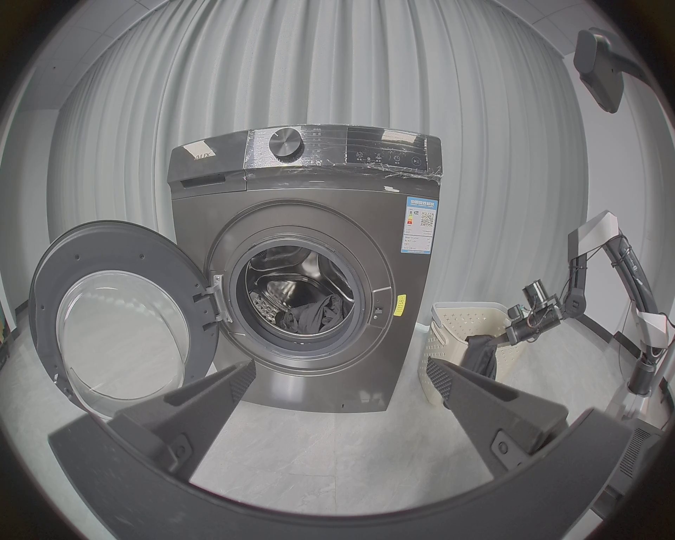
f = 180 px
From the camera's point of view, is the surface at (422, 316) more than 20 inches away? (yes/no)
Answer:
Yes.
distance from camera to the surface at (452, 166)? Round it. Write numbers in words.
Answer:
Thirty inches.
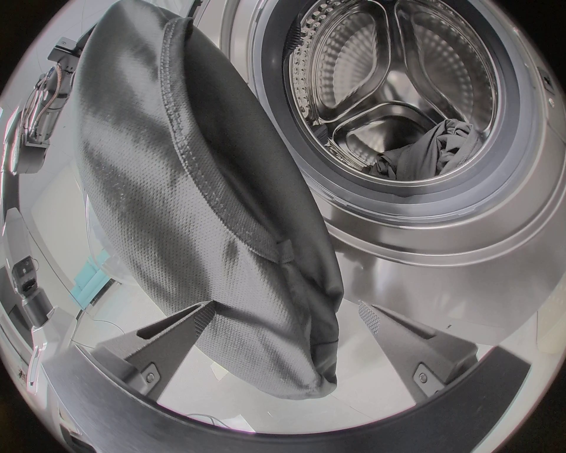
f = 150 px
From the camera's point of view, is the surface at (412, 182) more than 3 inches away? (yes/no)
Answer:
Yes.
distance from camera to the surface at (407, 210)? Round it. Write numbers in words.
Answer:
Six inches.
